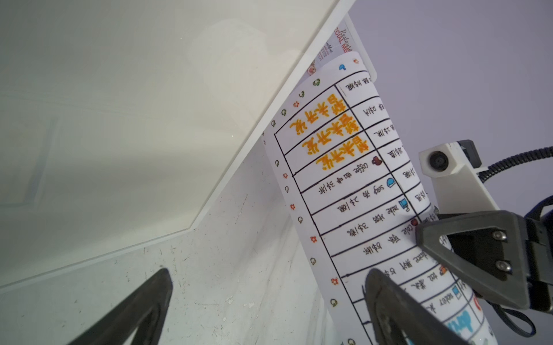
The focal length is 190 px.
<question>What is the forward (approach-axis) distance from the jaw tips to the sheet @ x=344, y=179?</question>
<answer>9 centimeters</answer>
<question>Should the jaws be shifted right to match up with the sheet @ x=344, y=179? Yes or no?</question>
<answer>yes</answer>
